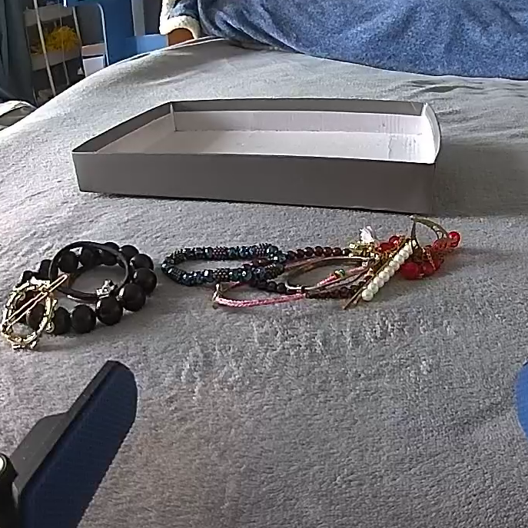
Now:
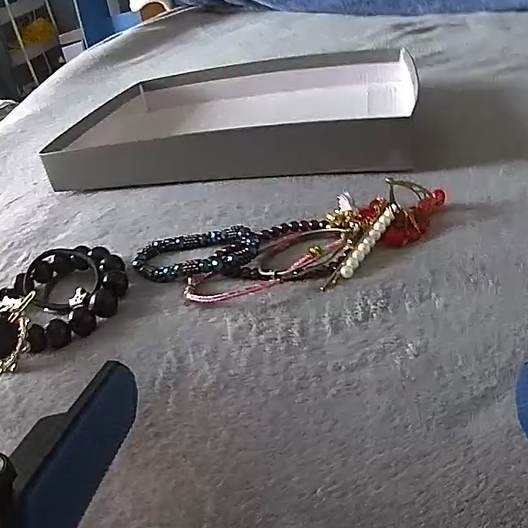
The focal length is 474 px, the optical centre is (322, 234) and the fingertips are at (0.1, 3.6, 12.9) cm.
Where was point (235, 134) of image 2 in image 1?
[263, 160]
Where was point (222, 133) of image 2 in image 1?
[251, 157]
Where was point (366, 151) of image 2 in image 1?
[387, 193]
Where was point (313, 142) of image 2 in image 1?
[337, 177]
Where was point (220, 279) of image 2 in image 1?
[247, 289]
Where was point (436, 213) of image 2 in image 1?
[449, 253]
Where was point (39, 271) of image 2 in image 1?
[65, 261]
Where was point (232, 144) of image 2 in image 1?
[260, 170]
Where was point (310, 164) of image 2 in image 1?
[333, 198]
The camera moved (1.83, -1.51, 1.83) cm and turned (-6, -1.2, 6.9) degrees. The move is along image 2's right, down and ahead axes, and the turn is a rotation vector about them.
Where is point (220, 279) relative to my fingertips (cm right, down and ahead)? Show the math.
Same point in image 1: (247, 289)
Lens distortion: small
With the camera's turn undone = (247, 289) rotated by (6, 1.2, -6.9) degrees = (262, 247)
Parallax in x = 262 - 220 = 42 px
Pixels from centre = 262 - 322 = -60 px
Depth = (focal length * move right - pixels from centre * move ahead) / parallax = (474 * 1.83 - (-60) * 1.83) / 42 = (867.42 - (-109.8)) / 42 = 977.22 / 42 = 23.3 cm
Right of the camera = (x - centre x) * depth / focal length = (220 - 322) * 23.3 / 474 = -5.0 cm
Down from the camera = (y - centre y) * depth / focal length = (279 - 234) * 23.3 / 474 = 2.2 cm
Offset = (right, down, depth) - fingertips = (-5.0, 2.2, 23.3) - (0.1, 3.6, 12.9) = (-5.1, -1.4, 10.4) cm
Would closing now pinch that exact spot? no
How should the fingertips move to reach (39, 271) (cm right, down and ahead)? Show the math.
Same point in image 1: (65, 261)
Lens distortion: too large to triangulate
Estimated depth ≈ 24.5 cm
Right of the camera ≈ -16.8 cm
Down from the camera ≈ 2.2 cm
Offset = (right, down, depth) - fingertips = (-16.8, 2.2, 24.5) - (0.1, 3.6, 12.9) = (-16.9, -1.4, 11.6) cm
Would closing now pinch that exact spot? no
